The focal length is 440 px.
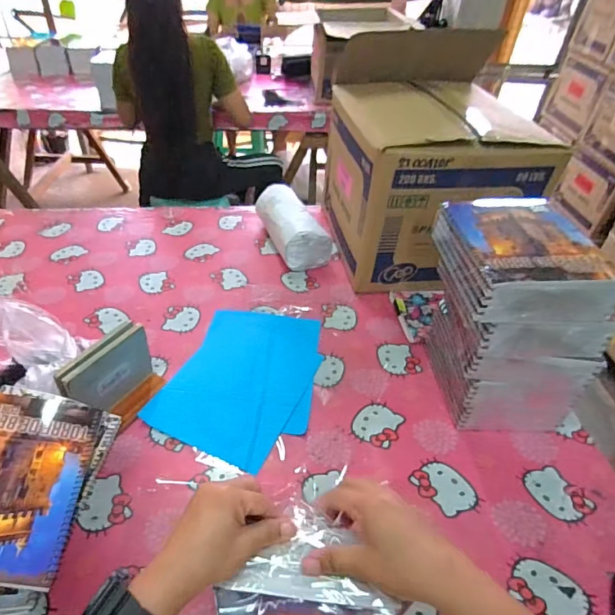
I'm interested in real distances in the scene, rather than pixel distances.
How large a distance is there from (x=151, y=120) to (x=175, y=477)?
4.794ft

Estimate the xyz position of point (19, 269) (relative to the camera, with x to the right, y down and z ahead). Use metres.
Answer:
(-0.669, -0.086, 0.954)

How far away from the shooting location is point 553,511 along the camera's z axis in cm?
62.4

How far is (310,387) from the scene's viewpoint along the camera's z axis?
29.22 inches

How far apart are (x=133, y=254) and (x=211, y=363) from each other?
1.360 ft

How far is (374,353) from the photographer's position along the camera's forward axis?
83.8 cm

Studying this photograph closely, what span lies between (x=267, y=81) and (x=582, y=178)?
1501mm

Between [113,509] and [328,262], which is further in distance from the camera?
[328,262]

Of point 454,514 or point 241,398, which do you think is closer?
point 454,514

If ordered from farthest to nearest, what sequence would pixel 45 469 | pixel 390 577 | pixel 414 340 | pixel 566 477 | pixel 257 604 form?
1. pixel 414 340
2. pixel 566 477
3. pixel 257 604
4. pixel 45 469
5. pixel 390 577

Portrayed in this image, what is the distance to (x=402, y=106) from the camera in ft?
2.976

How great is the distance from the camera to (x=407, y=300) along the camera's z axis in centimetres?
95.4

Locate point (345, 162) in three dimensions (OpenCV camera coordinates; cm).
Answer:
(7.2, -30.2, 99.2)

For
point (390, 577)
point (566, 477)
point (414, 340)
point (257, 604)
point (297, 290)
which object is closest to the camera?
point (390, 577)

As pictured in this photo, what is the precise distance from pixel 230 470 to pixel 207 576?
0.316m

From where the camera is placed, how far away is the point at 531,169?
0.845 m

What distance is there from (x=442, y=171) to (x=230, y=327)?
46.9cm

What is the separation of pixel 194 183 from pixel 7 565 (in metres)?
1.592

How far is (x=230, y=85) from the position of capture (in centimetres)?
165.5

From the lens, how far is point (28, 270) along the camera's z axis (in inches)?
37.38

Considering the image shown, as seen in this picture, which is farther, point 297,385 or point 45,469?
point 297,385

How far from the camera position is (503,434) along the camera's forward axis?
0.719m

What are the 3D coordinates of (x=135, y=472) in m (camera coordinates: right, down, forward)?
(-0.251, 0.241, 0.594)
